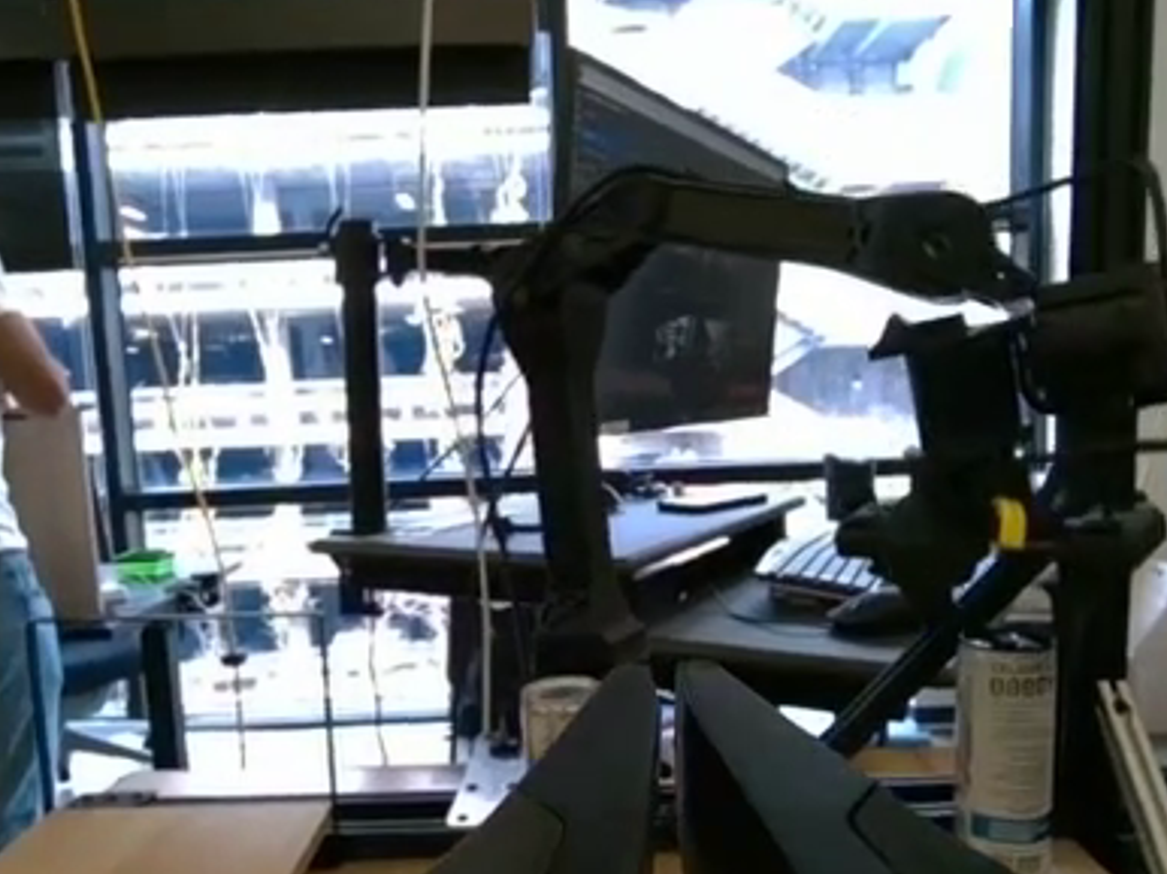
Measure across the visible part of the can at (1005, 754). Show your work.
Actual size ~ 5.6 cm
Edge pixels: (956, 754), (1053, 754)
Apparent size = 1053 - 956 = 97 px
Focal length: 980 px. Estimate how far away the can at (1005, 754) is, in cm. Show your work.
Depth = focal length * actual size / apparent size = 980 * 5.6 / 97 = 56.6 cm
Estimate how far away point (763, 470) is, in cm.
327.8
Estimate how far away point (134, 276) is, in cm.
306.0
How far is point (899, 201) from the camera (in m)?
0.559
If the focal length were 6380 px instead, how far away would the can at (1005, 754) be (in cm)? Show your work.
Depth = focal length * actual size / apparent size = 6380 * 5.6 / 97 = 368.3 cm
